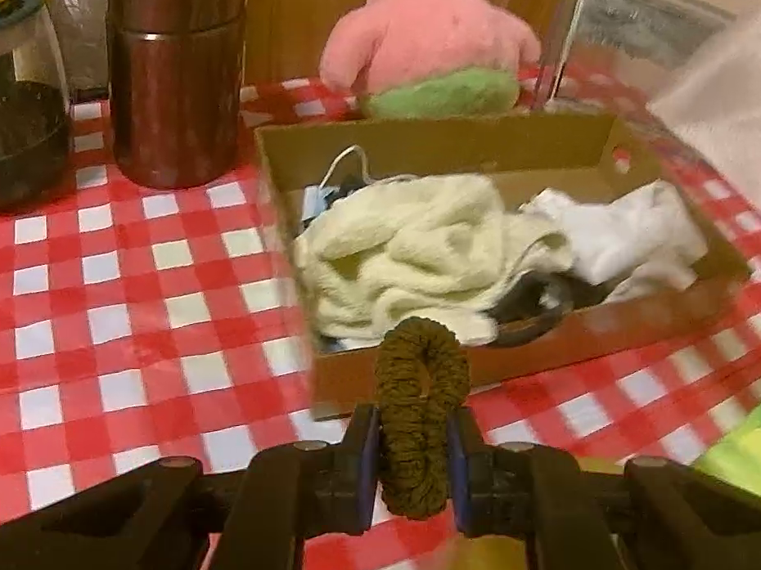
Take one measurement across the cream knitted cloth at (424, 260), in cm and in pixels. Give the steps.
Actual size ~ 18.2 cm
Edges: (294, 260), (571, 260)
Size in the image = 571 - 294 = 277 px
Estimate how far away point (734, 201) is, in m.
0.607
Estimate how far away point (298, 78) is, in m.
0.621
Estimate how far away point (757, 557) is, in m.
0.061
